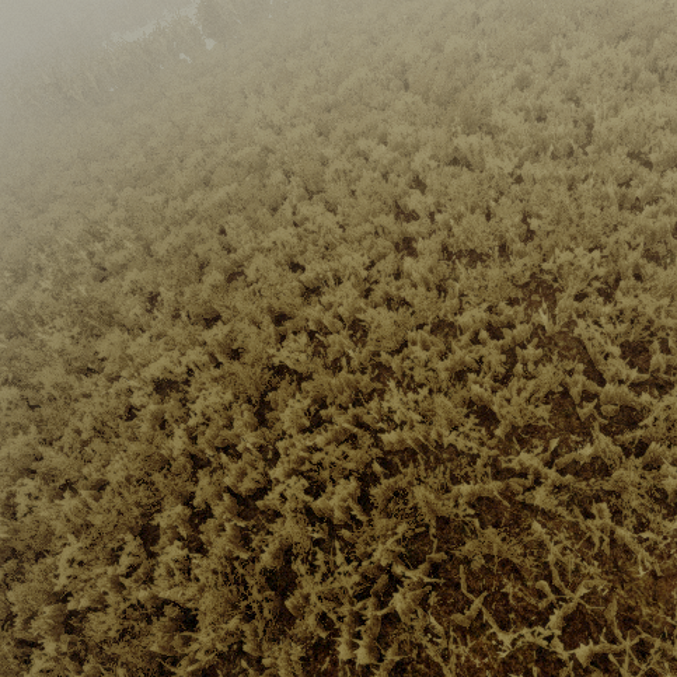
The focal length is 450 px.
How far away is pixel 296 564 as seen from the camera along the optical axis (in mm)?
4539

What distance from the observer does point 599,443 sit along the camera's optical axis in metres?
4.31

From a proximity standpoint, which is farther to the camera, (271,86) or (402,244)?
(271,86)

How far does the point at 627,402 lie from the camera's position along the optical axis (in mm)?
4575

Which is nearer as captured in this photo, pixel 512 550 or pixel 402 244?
pixel 512 550

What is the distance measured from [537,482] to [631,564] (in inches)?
35.8

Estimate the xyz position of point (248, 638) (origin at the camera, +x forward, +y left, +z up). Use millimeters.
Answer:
(4512, 846, -2799)

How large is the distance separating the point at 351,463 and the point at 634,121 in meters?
6.11

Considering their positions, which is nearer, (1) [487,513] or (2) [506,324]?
(1) [487,513]

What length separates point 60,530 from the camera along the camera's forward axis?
5.69 meters

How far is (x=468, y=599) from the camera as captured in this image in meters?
4.24

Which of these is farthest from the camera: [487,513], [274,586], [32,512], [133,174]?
[133,174]

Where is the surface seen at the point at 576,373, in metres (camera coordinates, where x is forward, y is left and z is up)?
(4.85, -2.55, -0.35)

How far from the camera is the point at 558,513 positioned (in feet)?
13.9

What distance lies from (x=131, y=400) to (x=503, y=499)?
5.31 m

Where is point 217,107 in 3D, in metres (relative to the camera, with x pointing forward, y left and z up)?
(13.19, 3.71, 7.16)

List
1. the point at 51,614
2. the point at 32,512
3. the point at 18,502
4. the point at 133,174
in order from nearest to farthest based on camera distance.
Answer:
the point at 51,614 < the point at 18,502 < the point at 32,512 < the point at 133,174

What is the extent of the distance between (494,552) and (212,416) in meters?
3.80

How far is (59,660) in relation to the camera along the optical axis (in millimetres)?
5146

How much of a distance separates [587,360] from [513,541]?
216 cm

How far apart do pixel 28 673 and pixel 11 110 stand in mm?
29707

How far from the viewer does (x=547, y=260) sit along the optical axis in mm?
5454

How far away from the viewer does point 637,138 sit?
20.4ft
